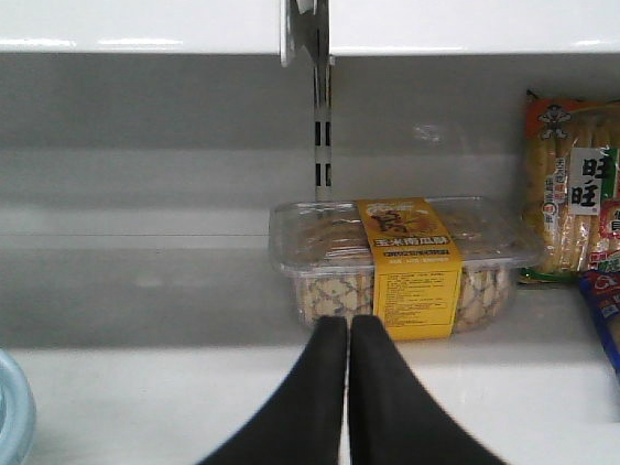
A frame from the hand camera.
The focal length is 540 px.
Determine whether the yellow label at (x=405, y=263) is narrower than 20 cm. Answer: Yes
